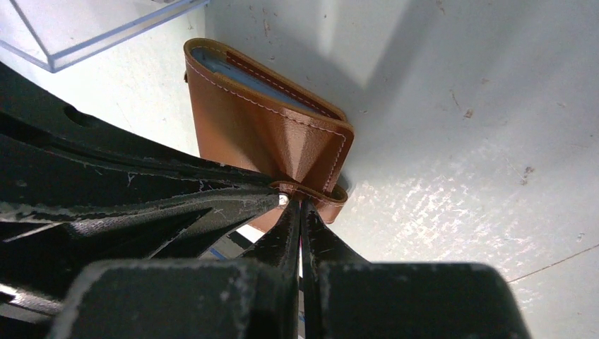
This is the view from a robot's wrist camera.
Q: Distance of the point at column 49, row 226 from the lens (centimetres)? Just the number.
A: 7.6
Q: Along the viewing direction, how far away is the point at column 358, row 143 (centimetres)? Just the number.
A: 12.2
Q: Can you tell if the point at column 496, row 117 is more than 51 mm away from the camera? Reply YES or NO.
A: YES.
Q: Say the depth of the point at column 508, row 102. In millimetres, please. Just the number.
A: 82
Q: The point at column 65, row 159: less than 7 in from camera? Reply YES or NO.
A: YES.
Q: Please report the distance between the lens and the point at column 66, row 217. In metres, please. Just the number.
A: 0.067
